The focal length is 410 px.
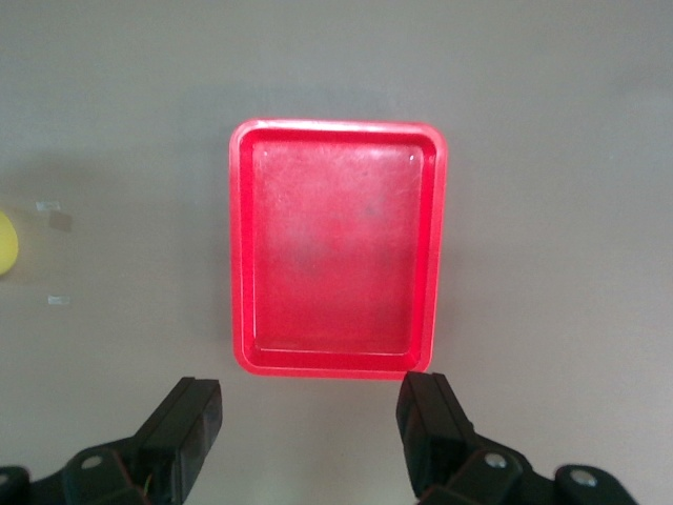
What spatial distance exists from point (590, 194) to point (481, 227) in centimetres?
14.6

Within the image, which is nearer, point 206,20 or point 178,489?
point 178,489

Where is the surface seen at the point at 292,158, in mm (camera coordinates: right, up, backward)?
(-59, 122, -520)

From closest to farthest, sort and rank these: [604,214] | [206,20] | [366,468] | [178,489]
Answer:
[178,489], [206,20], [604,214], [366,468]

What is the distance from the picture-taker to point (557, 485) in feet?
0.400

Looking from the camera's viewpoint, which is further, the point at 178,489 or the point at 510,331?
the point at 510,331

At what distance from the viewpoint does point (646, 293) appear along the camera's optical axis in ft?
1.791

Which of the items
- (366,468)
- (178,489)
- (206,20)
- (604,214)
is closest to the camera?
(178,489)

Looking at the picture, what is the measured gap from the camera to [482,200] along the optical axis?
52.6cm

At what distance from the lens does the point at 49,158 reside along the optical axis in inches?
20.73

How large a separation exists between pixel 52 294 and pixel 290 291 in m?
0.335

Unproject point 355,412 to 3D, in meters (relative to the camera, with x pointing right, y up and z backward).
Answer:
(0.024, -0.230, -0.589)

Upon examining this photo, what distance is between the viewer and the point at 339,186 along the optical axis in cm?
52.6

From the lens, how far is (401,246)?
1.770 feet

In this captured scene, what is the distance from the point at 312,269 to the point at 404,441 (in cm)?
37.2

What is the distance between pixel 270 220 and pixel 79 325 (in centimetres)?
31.6

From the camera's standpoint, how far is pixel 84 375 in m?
0.586

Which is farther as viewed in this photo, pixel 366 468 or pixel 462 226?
pixel 366 468

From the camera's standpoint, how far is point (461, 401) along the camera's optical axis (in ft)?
1.912

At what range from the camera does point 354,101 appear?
50.6 centimetres

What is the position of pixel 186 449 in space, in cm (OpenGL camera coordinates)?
(-5.8, -7.4, -15.3)

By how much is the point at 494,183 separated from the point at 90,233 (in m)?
0.539

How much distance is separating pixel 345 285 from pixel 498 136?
0.900ft
